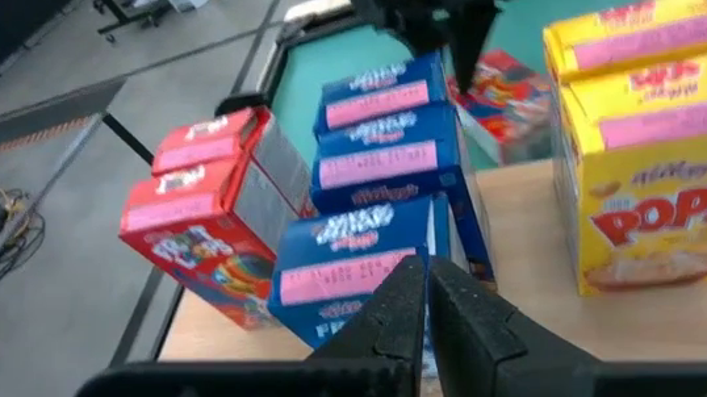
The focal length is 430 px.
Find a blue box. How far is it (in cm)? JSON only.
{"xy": [404, 84], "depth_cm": 21.6}
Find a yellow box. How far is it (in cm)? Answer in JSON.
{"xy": [676, 25], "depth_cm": 17.5}
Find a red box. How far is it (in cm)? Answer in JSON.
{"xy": [208, 213], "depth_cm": 20.9}
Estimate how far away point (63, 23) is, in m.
4.821
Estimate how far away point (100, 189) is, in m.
2.294
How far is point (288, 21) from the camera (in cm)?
71.2
